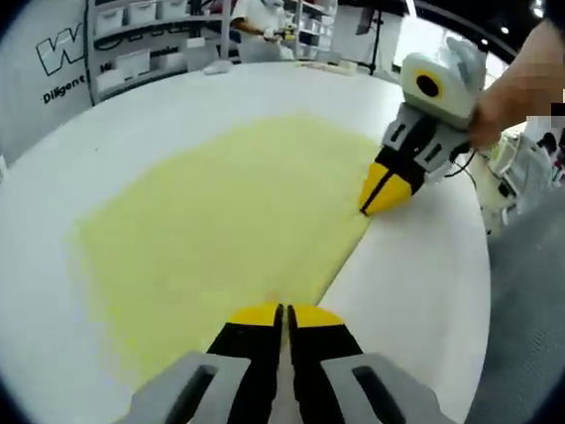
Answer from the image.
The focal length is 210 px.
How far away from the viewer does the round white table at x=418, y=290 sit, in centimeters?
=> 14
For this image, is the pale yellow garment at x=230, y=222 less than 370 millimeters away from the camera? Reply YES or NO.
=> YES
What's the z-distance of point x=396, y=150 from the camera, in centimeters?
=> 18
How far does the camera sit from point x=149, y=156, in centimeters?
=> 24
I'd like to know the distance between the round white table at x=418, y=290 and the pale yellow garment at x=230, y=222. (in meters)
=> 0.17
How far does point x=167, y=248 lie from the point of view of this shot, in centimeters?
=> 14
